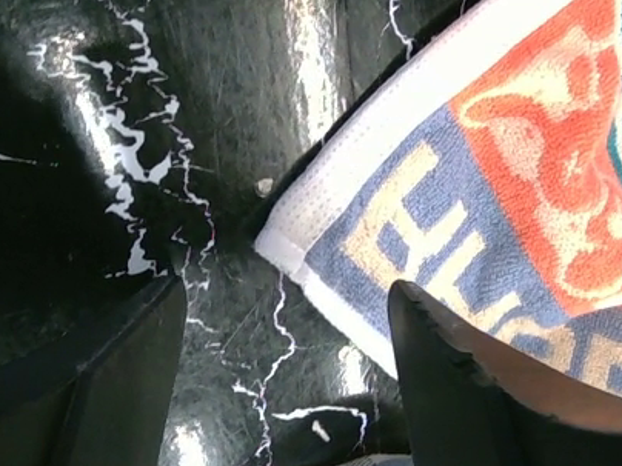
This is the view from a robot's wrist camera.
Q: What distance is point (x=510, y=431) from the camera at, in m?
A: 0.072
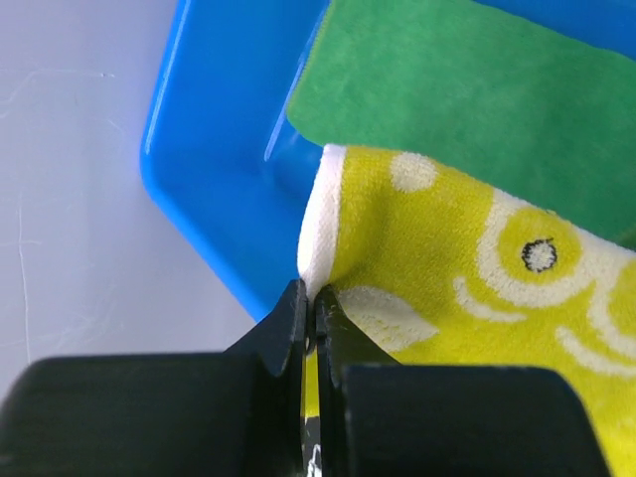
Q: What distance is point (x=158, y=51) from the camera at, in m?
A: 0.351
